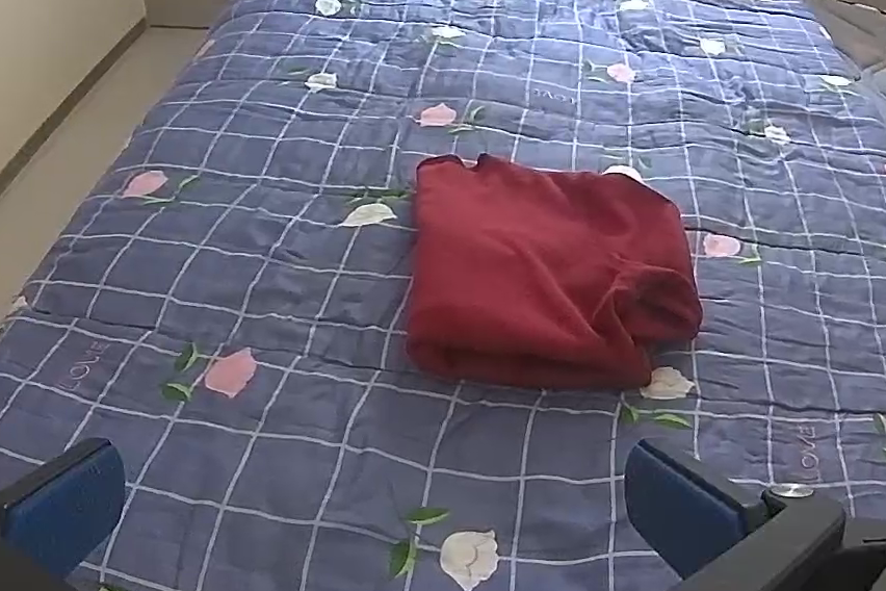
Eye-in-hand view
how wide the red garment at x=541, y=276 is? Reply in plain English.
Answer: About 235 mm, judging by the image.
What depth would a depth sensor at the camera report for the red garment at x=541, y=276? Reply in plain English.
Answer: About 631 mm from the camera.
